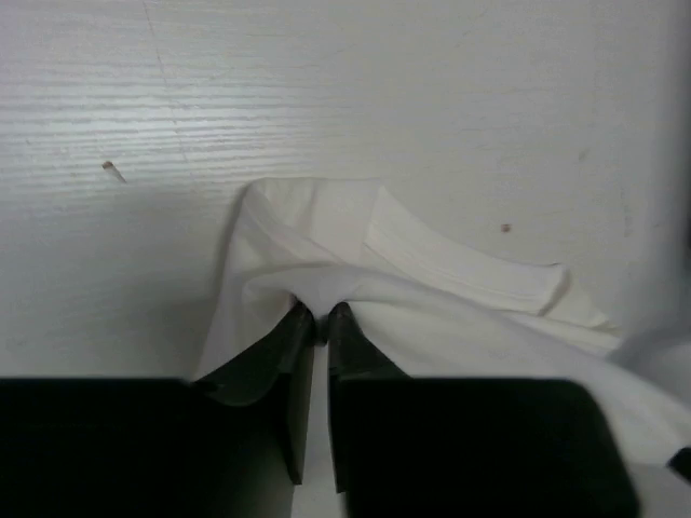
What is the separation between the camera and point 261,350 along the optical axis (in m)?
0.097

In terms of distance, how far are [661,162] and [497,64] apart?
159 mm

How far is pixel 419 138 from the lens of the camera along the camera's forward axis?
0.217 meters

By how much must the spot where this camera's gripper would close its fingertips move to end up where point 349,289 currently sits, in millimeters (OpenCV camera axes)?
(10, -5, 31)

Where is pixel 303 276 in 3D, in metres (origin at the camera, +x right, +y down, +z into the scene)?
(-0.014, 0.006, 0.180)

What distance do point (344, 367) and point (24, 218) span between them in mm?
145

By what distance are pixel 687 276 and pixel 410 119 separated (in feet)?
0.898

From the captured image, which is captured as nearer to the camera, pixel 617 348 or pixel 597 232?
pixel 597 232

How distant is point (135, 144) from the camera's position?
0.169 m

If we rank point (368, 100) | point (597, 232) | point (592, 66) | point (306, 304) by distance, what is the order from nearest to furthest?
point (306, 304) → point (368, 100) → point (592, 66) → point (597, 232)

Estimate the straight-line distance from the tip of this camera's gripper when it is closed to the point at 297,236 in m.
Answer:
0.050

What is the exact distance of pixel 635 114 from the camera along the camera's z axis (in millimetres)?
276

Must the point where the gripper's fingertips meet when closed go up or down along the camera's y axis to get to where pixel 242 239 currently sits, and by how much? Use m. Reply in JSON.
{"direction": "up", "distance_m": 0.027}

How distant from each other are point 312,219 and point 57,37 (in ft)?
0.389

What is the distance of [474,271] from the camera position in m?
0.244

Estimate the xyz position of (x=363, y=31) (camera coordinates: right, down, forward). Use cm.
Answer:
(1.2, -10.8, 19.7)

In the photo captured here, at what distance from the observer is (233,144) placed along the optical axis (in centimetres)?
18.3

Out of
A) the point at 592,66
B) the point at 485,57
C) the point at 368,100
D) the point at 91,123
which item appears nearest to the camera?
the point at 91,123

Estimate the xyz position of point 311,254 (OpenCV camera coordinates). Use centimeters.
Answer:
(-1.2, -0.4, 19.1)

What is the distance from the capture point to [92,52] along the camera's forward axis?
0.158 meters

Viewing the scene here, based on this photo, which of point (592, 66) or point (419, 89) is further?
point (592, 66)

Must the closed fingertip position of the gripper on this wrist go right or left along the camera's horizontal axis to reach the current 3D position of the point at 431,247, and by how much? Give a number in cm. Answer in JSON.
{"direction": "right", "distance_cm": 5.6}

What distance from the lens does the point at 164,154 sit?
0.173m

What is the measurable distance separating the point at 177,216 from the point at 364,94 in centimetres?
10.4

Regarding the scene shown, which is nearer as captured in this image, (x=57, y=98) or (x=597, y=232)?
(x=57, y=98)

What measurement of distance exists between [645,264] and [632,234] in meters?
0.029

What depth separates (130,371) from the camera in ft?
0.595
